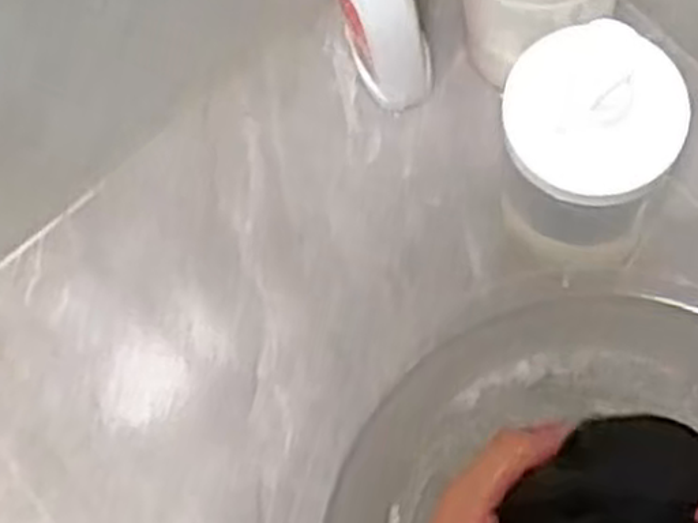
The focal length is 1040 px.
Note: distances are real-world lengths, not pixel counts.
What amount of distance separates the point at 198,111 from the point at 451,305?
0.22m

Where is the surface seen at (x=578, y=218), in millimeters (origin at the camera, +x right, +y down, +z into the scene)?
(142, -26, 635)

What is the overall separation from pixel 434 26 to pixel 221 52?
147 millimetres

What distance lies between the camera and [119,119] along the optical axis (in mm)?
688

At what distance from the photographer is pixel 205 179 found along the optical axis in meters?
0.71

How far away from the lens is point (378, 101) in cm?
70.3

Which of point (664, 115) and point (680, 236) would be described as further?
point (680, 236)

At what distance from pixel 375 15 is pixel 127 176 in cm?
22.9

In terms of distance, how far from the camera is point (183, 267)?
27.23 inches

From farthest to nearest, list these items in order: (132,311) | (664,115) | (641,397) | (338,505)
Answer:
(132,311), (641,397), (338,505), (664,115)

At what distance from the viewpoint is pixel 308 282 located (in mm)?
679

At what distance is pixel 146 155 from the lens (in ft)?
2.37

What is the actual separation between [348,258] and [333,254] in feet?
0.03

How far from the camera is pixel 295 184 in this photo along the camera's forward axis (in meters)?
0.70

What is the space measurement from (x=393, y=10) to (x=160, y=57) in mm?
165

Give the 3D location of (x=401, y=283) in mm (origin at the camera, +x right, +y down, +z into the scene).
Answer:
(34, 14, 673)

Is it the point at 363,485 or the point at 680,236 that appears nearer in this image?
the point at 363,485

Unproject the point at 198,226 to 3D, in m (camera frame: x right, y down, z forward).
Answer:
(-0.098, -0.024, 0.698)

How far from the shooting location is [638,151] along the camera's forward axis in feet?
1.60

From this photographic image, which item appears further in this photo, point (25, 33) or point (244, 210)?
point (244, 210)

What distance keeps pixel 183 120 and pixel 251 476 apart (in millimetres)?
240

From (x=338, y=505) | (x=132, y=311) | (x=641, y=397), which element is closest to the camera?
(x=338, y=505)

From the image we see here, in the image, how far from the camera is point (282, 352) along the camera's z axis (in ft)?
2.20
